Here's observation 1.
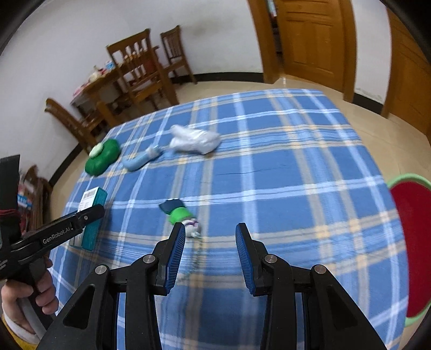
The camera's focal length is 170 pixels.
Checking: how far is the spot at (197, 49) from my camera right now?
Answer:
1565 millimetres
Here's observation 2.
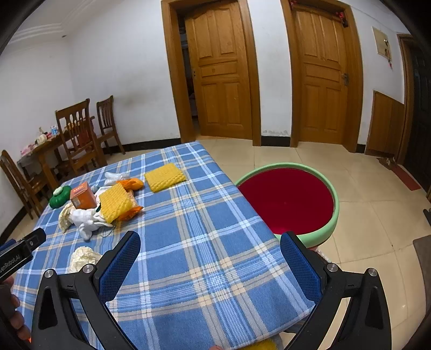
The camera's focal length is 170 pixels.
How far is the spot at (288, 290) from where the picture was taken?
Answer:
137 millimetres
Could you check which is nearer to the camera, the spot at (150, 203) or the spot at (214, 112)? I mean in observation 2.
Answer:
The spot at (150, 203)
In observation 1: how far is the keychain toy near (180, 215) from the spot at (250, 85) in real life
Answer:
1863 millimetres
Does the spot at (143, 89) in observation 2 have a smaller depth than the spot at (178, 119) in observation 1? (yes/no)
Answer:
No
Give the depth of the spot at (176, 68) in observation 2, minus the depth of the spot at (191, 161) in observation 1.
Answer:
1304 millimetres
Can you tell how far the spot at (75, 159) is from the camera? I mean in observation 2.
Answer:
1168 millimetres
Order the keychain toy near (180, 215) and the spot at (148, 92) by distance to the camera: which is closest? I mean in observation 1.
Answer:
The keychain toy near (180, 215)
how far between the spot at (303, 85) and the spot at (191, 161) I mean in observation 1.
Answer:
1833 millimetres
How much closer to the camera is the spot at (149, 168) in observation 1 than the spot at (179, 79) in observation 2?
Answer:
1409 millimetres
